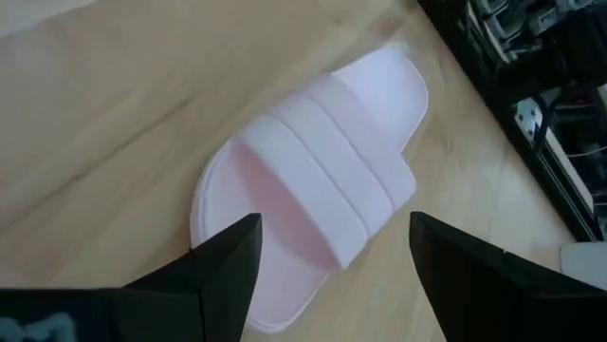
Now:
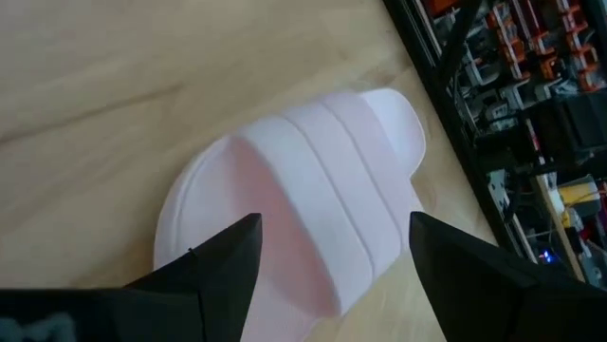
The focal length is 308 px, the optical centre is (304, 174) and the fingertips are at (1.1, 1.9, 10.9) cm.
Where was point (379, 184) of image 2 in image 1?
[367, 159]
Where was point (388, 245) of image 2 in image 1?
[378, 207]
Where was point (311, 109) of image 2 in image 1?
[296, 102]
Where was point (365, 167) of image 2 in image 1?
[353, 148]
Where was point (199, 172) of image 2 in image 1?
[213, 177]
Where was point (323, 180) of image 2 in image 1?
[316, 168]
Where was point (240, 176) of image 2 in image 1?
[247, 173]
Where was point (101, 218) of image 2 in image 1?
[148, 220]
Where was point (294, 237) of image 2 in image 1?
[297, 215]
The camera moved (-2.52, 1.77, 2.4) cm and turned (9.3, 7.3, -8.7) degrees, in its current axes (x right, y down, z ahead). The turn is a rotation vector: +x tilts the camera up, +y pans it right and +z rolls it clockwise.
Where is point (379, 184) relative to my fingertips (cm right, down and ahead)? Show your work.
Same point in image 1: (367, 159)
Lens distortion: small
Corrected for the turn = (367, 159) rotated by (-9.3, -7.3, 8.7) degrees = (325, 216)
Disparity in x = 325 - 379 = -54 px
Pixels from centre = 325 - 304 = 21 px
Depth = (focal length * move right - pixels from centre * move ahead) / disparity = (308 * (-2.52) - 21 * 2.4) / (-54) = (-776.16 - 50.4) / (-54) = -826.56 / (-54) = 15.3 cm
Right of the camera = (x - centre x) * depth / focal length = (379 - 304) * 15.3 / 308 = 3.7 cm
Down from the camera = (y - centre y) * depth / focal length = (184 - 174) * 15.3 / 308 = 0.5 cm
From the fingertips = (right, down, depth) - fingertips = (3.7, 0.5, 15.3) - (1.1, 1.9, 10.9) = (2.6, -1.4, 4.4) cm
Would the fingertips close on that exact spot? no
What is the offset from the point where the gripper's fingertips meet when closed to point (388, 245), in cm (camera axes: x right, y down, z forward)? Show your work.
Same point in image 1: (378, 207)
Lens distortion: small
Corrected for the turn = (378, 207) rotated by (-9.3, -7.3, 8.7) degrees = (330, 266)
Disparity in x = 330 - 388 = -58 px
Pixels from centre = 330 - 304 = 26 px
Depth = (focal length * move right - pixels from centre * move ahead) / disparity = (308 * (-2.52) - 26 * 2.4) / (-58) = (-776.16 - 62.4) / (-58) = -838.56 / (-58) = 14.5 cm
Right of the camera = (x - centre x) * depth / focal length = (388 - 304) * 14.5 / 308 = 4.0 cm
Down from the camera = (y - centre y) * depth / focal length = (245 - 174) * 14.5 / 308 = 3.3 cm
From the fingertips = (right, down, depth) - fingertips = (4.0, 3.3, 14.5) - (1.1, 1.9, 10.9) = (2.9, 1.4, 3.6) cm
Would the fingertips close on that exact spot? no
